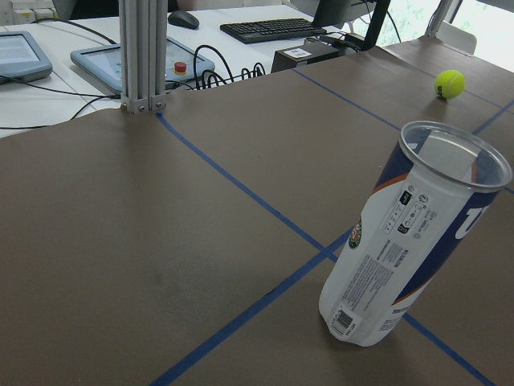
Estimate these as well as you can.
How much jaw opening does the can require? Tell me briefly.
Just about 2.7 inches.
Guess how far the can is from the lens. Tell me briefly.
Depth: 9.0 inches.
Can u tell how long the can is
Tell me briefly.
Somewhere around 8.2 inches.
